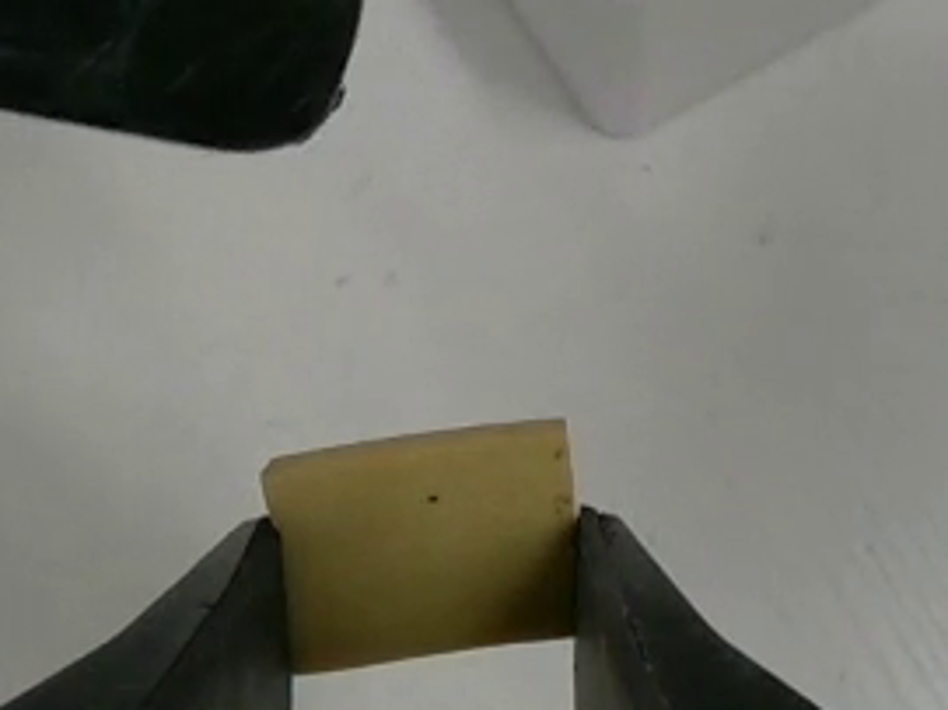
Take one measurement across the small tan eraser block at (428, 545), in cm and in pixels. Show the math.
Real span ≈ 2.3 cm
Opposite edges: (412, 439), (445, 653)
Span in the image = √((445 - 412)² + (653 - 439)²) = 217 px
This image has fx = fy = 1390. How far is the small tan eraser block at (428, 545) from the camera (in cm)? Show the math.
Distance = focal length × real span / span in the image = 1390 × 2.3 / 217 = 14.7 cm
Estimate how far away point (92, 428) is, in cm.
33.6
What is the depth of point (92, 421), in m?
0.337
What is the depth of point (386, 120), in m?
0.352
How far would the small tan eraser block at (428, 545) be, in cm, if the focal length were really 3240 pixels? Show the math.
Distance = focal length × real span / span in the image = 3240 × 2.3 / 217 = 34.3 cm
